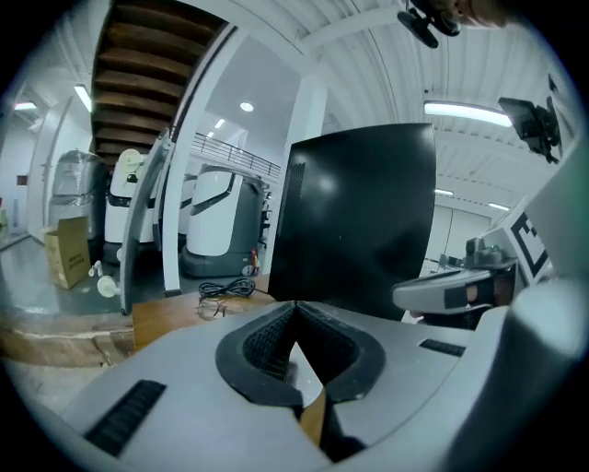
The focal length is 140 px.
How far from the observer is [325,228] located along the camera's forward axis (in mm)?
307

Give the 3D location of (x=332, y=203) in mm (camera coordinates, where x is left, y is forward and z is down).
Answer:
(-84, 296, -72)

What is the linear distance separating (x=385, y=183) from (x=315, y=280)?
254 mm

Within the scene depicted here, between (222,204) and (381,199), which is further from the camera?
(222,204)

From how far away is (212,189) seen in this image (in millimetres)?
1154

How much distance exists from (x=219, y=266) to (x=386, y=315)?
4.671 feet

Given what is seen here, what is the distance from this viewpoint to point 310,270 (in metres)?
0.330

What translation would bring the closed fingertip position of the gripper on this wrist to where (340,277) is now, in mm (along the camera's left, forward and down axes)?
(-89, 166, 35)

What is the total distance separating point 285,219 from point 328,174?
0.168 metres

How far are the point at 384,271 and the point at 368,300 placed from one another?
64 mm

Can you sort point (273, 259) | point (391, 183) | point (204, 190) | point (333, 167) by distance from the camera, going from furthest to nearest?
point (204, 190)
point (273, 259)
point (333, 167)
point (391, 183)

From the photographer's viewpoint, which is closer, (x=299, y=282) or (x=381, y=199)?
(x=381, y=199)

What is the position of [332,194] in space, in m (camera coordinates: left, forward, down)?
(-0.085, 0.296, -0.091)

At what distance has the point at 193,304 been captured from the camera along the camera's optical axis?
323mm

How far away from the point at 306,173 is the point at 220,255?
4.108 ft

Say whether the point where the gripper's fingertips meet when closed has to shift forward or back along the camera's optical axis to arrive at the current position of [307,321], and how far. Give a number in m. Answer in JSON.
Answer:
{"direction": "back", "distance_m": 0.023}

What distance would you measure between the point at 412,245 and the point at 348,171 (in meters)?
0.193

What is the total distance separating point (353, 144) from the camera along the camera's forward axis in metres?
0.259

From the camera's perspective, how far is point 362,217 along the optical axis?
25.1 cm

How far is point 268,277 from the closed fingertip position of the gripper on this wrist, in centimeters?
52.7

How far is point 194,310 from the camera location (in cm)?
30.4

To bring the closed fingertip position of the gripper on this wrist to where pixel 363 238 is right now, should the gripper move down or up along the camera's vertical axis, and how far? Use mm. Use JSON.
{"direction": "up", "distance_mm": 49}

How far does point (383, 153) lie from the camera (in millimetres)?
220

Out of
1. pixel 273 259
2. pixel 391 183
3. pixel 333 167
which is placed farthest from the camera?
pixel 273 259

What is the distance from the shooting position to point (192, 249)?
1182 mm

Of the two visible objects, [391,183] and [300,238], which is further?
[300,238]

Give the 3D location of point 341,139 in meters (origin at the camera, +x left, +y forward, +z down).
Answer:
(-0.111, 0.277, -0.225)
